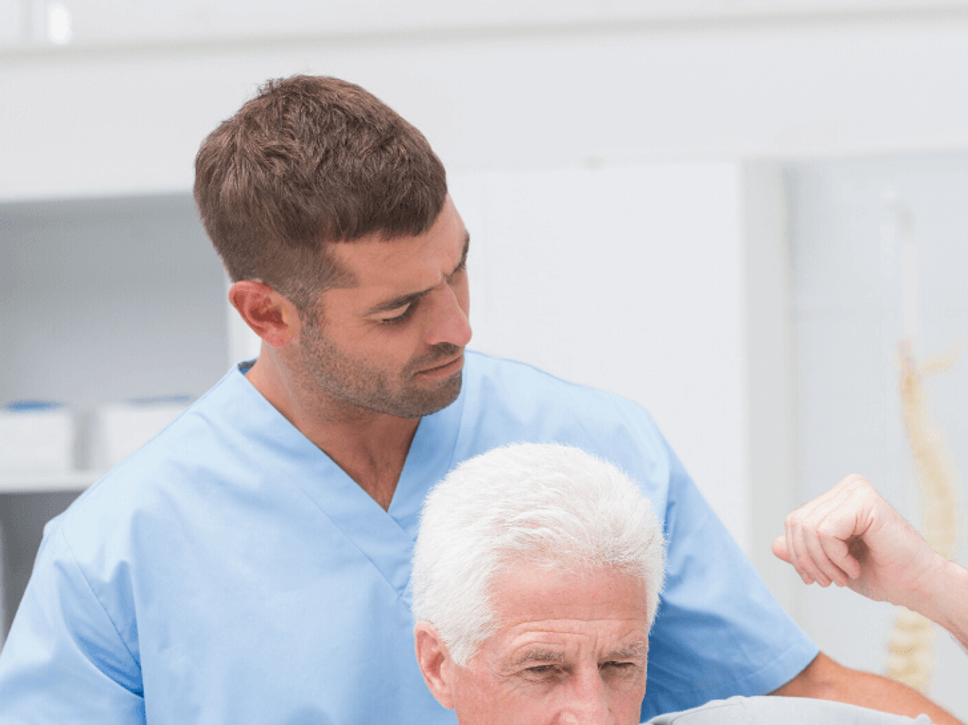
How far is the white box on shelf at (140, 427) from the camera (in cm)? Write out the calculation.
Opposite edges: (94, 466), (184, 397)
Physical size: about 19.4 cm
Size in pixels = sqrt((184 - 94)^2 + (466 - 397)^2) = 113 px
Focal length: about 2570 px
Depth = focal length * physical size / size in pixels = 2570 * 19.4 / 113 = 441.2 cm
